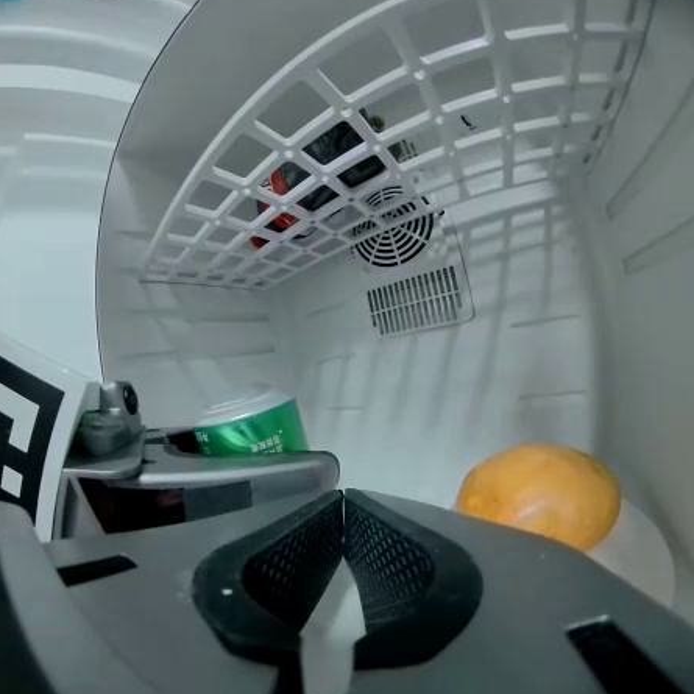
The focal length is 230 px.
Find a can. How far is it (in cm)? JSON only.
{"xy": [262, 423], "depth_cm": 11.3}
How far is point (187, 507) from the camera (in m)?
0.078
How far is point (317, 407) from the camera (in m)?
0.296
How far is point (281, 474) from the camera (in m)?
0.095
